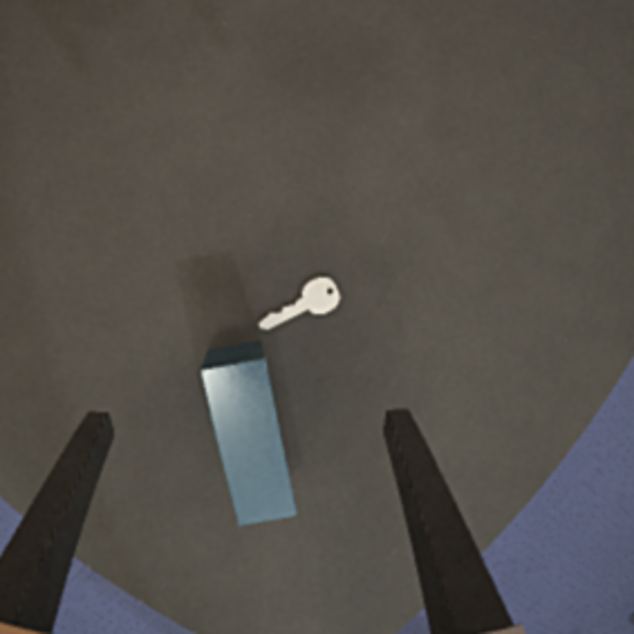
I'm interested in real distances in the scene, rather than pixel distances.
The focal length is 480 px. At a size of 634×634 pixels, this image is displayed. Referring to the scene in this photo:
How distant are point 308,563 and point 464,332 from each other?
0.190 m

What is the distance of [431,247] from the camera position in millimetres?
290

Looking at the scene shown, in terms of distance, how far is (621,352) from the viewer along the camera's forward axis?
0.328 meters

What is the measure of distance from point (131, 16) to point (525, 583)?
1568 millimetres

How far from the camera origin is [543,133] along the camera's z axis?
11.56 inches

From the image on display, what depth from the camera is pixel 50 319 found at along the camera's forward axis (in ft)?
0.851

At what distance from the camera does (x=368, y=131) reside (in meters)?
0.274

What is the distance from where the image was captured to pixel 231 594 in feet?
0.995

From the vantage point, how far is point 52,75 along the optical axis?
0.780 ft

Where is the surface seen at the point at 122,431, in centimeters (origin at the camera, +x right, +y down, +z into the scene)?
(-11.9, 7.4, 27.6)

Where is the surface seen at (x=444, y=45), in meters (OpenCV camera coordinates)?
(0.089, -0.176, 0.275)

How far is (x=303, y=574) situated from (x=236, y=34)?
0.362 m

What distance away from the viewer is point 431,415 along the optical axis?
1.003 feet
